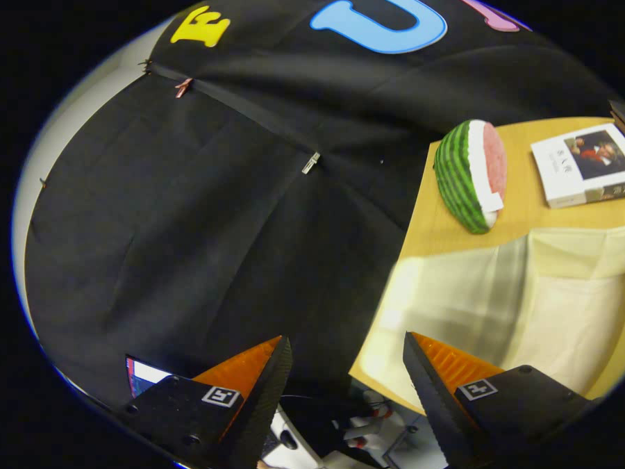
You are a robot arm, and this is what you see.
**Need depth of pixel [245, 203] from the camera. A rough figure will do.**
799 mm

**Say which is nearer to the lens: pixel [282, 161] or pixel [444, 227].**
pixel [444, 227]

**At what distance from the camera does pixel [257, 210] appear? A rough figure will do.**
815 mm

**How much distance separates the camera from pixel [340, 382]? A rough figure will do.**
825 mm

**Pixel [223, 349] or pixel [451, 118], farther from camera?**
pixel [223, 349]

